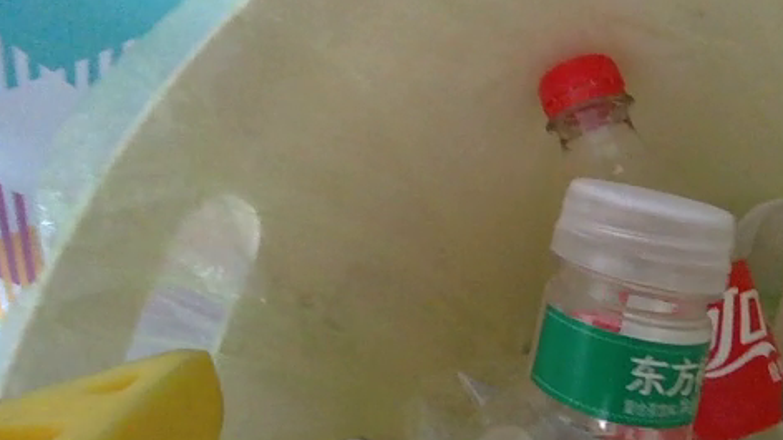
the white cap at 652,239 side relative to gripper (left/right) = right
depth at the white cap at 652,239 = 5.9in
